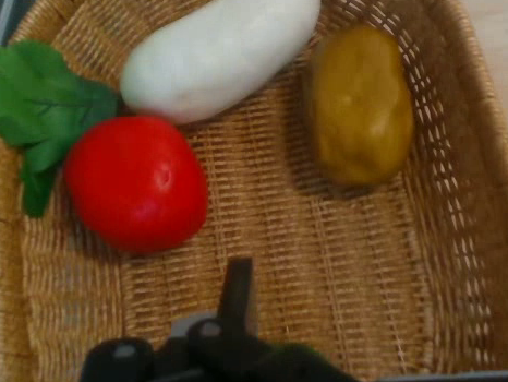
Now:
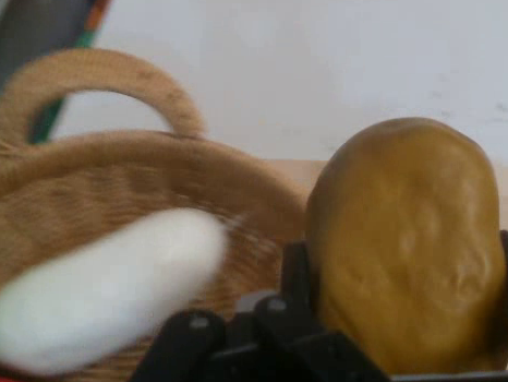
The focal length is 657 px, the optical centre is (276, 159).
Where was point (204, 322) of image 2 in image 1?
on the gripper
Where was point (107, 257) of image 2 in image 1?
[221, 12]
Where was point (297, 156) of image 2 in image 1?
out of view
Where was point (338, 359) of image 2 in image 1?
on the gripper
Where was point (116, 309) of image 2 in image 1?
[236, 55]
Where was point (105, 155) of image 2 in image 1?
out of view
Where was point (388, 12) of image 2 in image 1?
out of view
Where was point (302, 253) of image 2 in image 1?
moved
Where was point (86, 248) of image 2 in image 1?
[200, 9]
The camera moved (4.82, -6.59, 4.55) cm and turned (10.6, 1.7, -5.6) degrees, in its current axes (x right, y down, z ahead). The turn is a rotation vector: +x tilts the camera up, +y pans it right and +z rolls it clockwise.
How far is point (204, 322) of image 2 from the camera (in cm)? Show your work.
In image 1: it moves with the camera, so can't triangulate
Depth by eye ≈ 13.1 cm
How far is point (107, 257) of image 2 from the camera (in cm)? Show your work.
In image 1: (221, 12)
Lens distortion: small
Corrected for the turn = (221, 12) rotated by (-10.6, -1.7, 5.6) degrees = (211, 130)
Parallax in y = 130 − 257 = -127 px
Pixels from centre = 130 − 159 = -29 px
Depth = (focal length × move down − pixels from centre × move ahead) ÷ parallax = (657 × (-6.59) − (-29) × 4.55) ÷ (-127) = (-4329.63 − (-131.95)) ÷ (-127) = -4197.68 ÷ (-127) = 33.1 cm
